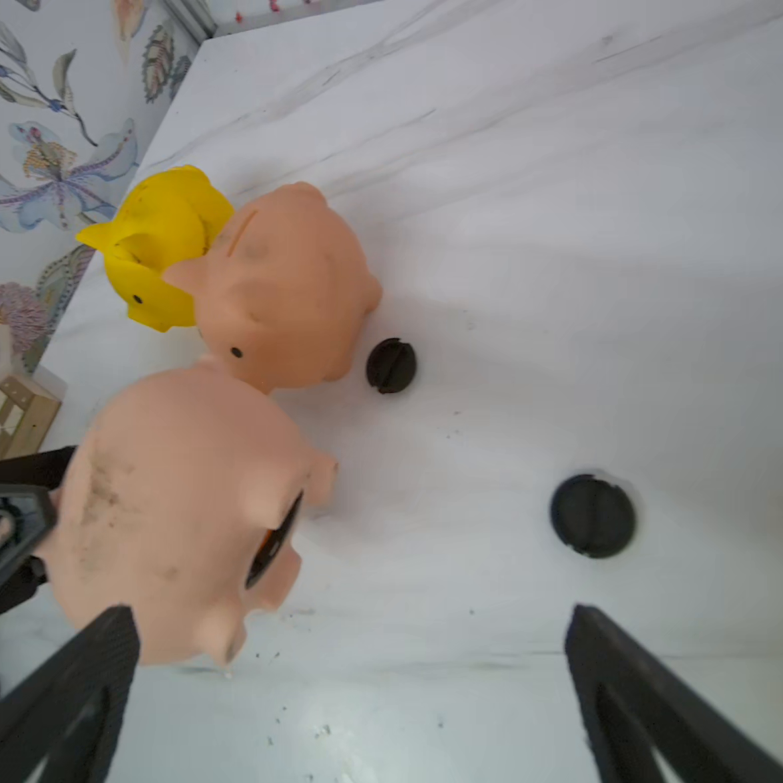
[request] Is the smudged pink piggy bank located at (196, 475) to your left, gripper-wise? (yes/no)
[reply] Yes.
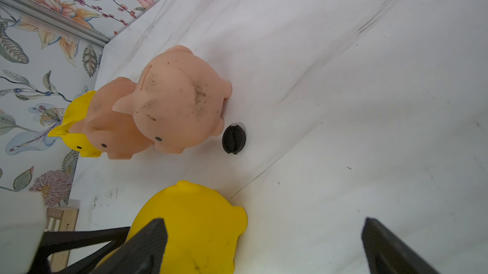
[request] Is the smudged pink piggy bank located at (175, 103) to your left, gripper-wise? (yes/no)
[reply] Yes.
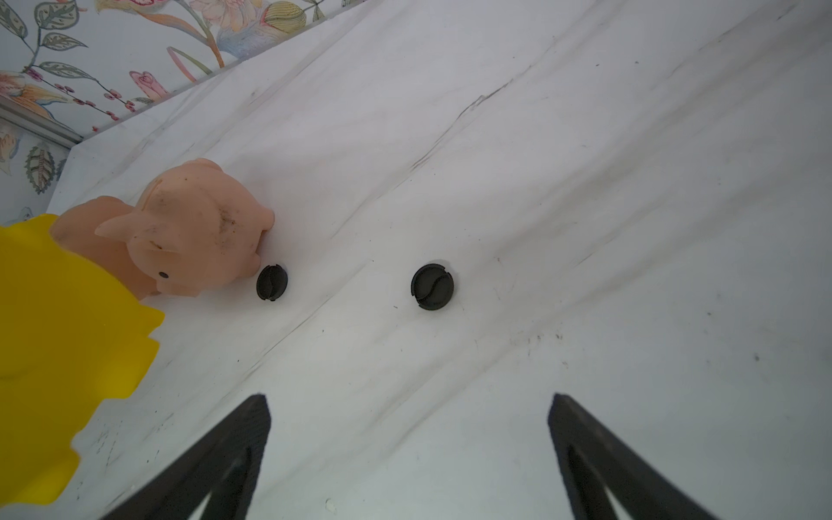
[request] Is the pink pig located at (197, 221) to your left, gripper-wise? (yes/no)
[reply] Yes.
